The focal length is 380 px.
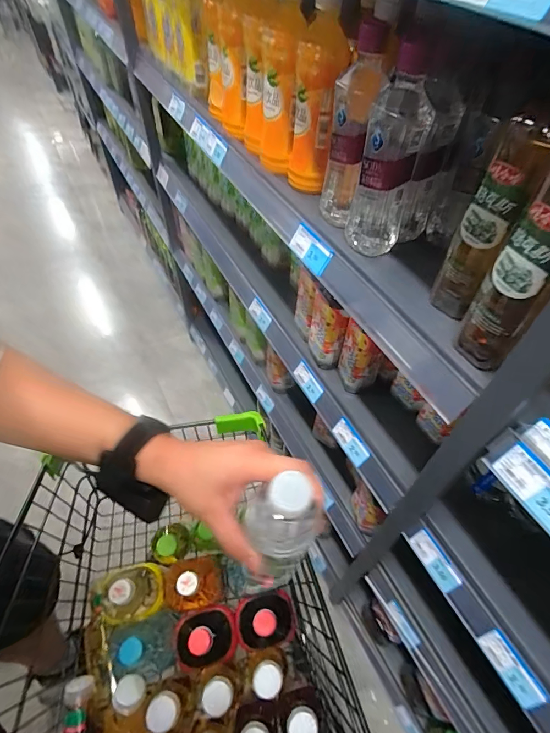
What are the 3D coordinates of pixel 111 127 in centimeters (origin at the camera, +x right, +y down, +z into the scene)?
(-81.1, -119.9, 205.5)

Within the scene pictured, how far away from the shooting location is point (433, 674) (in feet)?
2.078

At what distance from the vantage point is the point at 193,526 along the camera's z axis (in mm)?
629

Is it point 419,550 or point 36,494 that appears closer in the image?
point 419,550

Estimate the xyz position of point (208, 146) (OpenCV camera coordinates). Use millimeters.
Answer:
(-119, -406, 738)

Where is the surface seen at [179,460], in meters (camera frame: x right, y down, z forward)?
(-0.081, 0.082, 0.334)

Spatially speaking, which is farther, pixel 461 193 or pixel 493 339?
pixel 461 193

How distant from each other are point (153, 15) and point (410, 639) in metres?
1.364

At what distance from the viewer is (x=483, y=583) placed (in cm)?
45.6

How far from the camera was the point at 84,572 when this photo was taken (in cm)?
72.1

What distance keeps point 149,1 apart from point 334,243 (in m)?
0.798

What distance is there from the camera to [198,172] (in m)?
1.099

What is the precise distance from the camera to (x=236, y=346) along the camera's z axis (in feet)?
3.666

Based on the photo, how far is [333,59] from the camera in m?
0.466

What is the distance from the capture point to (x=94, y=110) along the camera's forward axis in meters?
2.181

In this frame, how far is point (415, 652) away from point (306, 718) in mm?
282

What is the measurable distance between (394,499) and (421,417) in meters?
0.136

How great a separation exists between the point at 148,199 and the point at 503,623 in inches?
68.75

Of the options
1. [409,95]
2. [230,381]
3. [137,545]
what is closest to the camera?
[409,95]

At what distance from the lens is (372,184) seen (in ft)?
1.375

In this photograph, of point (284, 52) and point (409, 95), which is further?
point (284, 52)

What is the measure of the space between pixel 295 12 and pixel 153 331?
1.547 meters

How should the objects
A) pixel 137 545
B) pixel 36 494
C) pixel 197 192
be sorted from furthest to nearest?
pixel 197 192 → pixel 137 545 → pixel 36 494
